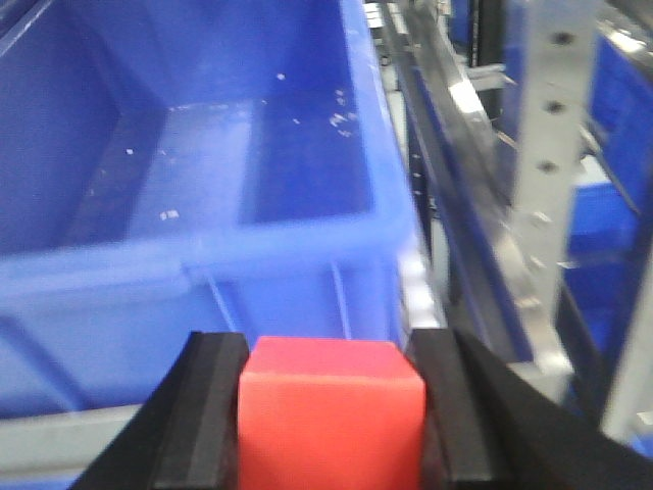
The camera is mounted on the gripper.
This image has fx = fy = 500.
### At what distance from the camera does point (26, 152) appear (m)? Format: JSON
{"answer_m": 0.491}

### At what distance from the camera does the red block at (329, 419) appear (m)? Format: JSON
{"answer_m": 0.086}

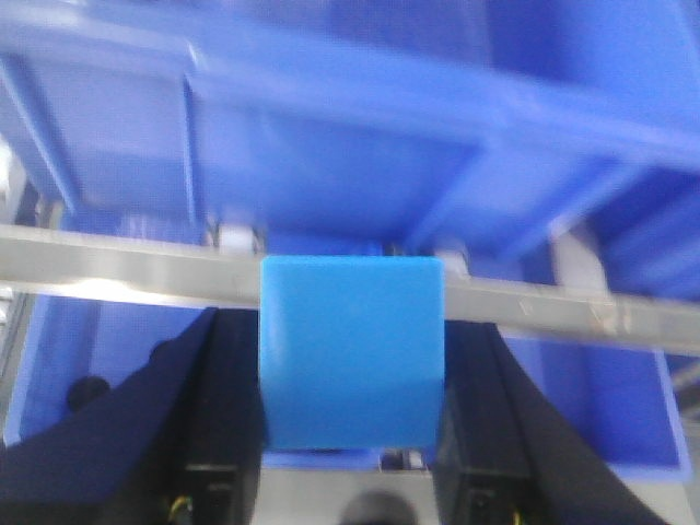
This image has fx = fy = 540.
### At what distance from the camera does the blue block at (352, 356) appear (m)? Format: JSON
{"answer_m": 0.096}

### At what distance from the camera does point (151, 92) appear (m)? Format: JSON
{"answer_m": 0.216}

